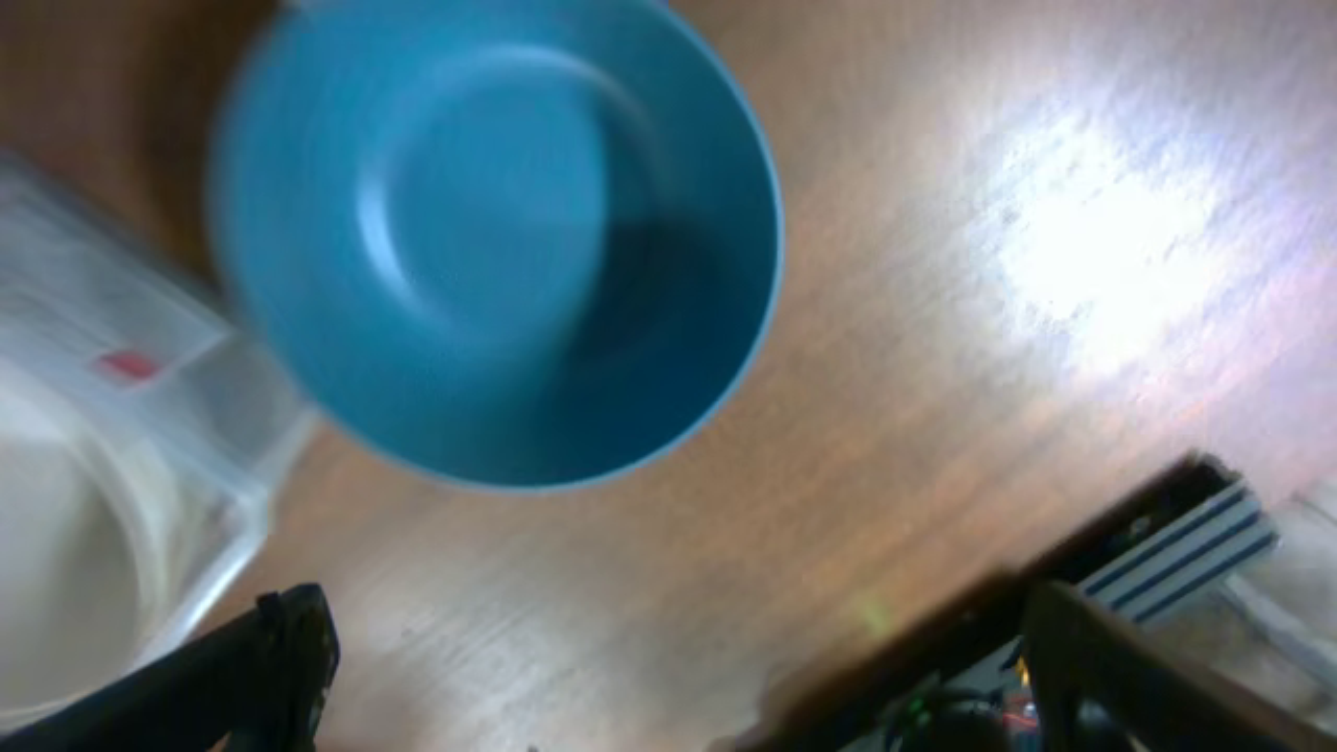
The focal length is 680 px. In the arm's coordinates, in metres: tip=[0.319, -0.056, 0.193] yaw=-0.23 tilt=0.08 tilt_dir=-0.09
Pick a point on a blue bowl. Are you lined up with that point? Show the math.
Blue bowl: at (494, 191)
Spot straight below the gripper: (626, 262)
Offset right in the image ≈ -0.050 m
Offset up in the image ≈ 0.029 m
Image right, in the arm's axes = (cos(yaw), sin(yaw)) = (cos(-0.23), sin(-0.23)) = (0.974, -0.228)
Image up, in the arm's axes = (-sin(yaw), cos(yaw)) = (0.228, 0.974)
Move = offset right × image right + offset up × image up = -0.050 × (0.974, -0.228) + 0.029 × (0.228, 0.974) = (-0.042, 0.040) m
Target = tip + move = (0.319, -0.056) + (-0.042, 0.040) = (0.277, -0.016) m
Length of the move = √((-0.042)² + 0.040²) = 0.058 m
Lined up (within 0.02 m)? 0.058 ≥ 0.02, so no
